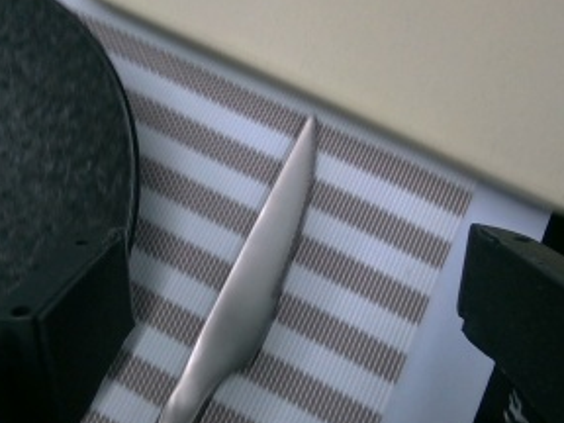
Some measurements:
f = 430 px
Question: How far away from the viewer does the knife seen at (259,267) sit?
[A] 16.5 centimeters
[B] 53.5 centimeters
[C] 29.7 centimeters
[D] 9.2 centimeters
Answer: [A] 16.5 centimeters

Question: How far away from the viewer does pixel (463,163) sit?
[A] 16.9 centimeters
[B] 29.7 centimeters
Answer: [A] 16.9 centimeters

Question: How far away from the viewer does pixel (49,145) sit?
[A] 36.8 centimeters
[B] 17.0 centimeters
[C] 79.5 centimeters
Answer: [B] 17.0 centimeters

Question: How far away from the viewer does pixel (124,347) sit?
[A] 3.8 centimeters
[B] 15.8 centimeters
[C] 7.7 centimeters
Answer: [B] 15.8 centimeters

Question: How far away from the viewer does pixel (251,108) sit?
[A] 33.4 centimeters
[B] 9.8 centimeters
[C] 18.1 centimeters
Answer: [C] 18.1 centimeters

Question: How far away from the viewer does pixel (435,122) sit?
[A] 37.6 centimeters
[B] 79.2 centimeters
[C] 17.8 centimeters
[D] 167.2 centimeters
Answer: [C] 17.8 centimeters

